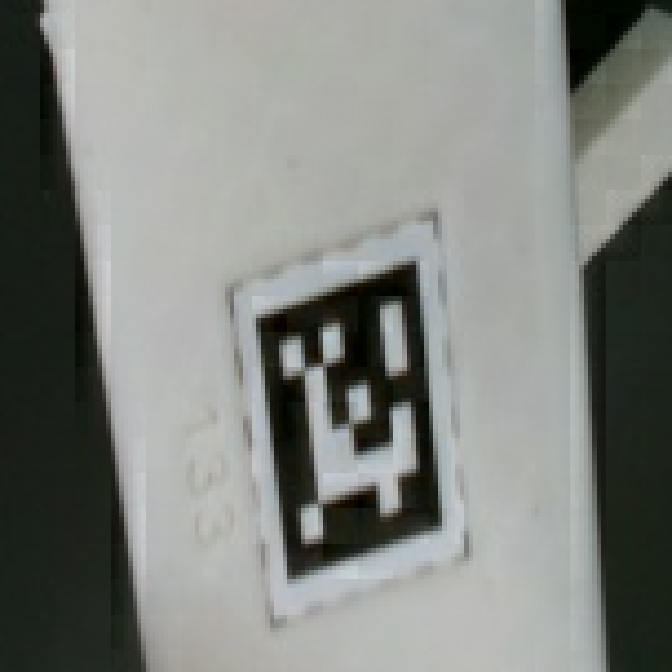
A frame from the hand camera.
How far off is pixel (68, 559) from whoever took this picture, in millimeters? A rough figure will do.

~278 mm

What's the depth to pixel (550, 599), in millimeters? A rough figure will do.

~92 mm

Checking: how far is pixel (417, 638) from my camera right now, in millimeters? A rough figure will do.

~91 mm

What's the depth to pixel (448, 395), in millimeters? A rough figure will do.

~88 mm

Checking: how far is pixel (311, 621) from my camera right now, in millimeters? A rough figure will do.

~90 mm

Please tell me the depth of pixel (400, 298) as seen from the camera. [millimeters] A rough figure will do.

~86 mm

